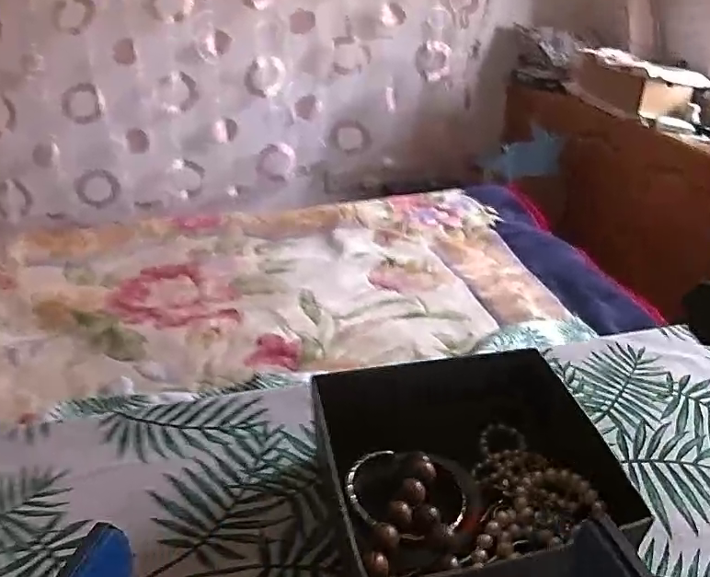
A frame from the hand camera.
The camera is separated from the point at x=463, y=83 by 2.1 m.
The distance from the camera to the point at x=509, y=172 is 1.8 m.
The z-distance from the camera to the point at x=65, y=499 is 0.3 m.
